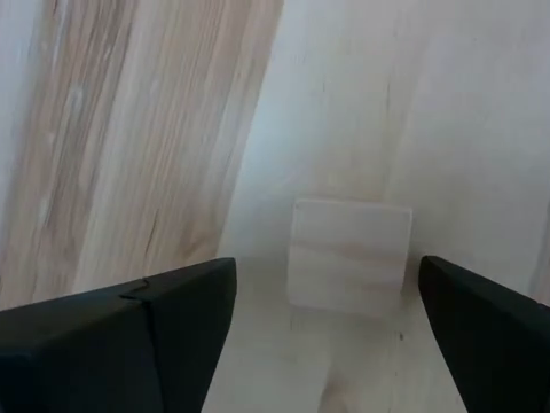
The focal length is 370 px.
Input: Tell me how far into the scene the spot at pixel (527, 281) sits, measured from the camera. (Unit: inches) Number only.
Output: 4.0
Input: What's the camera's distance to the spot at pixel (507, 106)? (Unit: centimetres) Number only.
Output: 9.9
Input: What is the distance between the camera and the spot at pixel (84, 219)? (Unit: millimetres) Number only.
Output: 120
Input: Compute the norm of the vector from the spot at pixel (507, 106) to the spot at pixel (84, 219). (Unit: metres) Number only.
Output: 0.130
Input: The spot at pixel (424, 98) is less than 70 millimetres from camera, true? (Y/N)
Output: N
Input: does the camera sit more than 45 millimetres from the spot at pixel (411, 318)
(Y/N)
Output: Y
